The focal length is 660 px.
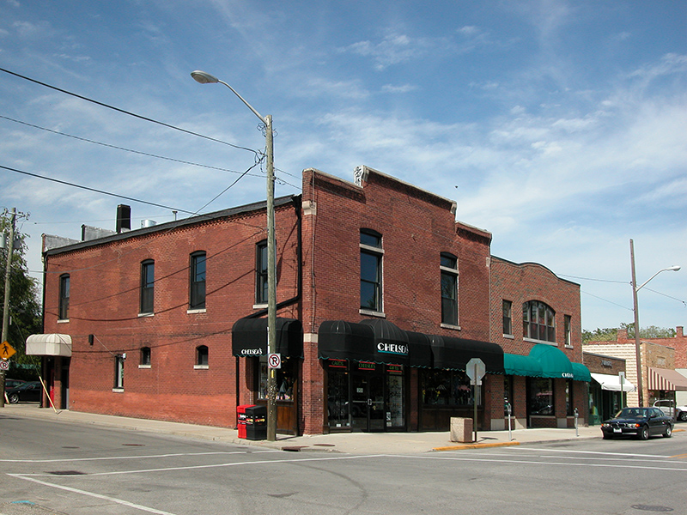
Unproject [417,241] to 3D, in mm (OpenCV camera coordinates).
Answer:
(3124, -668, 27906)

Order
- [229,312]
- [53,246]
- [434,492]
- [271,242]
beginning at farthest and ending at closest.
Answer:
[53,246], [229,312], [271,242], [434,492]

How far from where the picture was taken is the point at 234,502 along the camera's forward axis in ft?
32.0

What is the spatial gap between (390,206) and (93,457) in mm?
15219

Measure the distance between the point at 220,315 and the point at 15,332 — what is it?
90.7 feet

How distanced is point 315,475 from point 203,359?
1436cm

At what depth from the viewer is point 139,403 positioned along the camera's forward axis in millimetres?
28828

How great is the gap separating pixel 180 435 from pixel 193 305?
6309 millimetres

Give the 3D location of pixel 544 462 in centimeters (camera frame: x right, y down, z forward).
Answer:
(510, 521, 1688)

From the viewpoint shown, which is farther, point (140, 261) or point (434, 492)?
point (140, 261)

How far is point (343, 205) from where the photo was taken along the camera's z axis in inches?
957

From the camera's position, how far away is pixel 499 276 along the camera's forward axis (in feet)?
109

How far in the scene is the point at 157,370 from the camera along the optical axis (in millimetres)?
28156

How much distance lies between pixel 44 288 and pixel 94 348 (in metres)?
6.29

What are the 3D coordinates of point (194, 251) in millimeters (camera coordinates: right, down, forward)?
(-6148, -266, 27375)

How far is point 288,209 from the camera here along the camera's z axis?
2389 centimetres

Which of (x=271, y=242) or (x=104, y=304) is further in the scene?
(x=104, y=304)

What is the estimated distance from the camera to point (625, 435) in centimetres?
2908

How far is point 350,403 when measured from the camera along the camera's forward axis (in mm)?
23828

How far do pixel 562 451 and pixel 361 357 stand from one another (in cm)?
711

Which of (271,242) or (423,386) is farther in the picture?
(423,386)

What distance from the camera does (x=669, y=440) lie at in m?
28.3

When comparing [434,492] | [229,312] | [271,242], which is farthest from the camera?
[229,312]
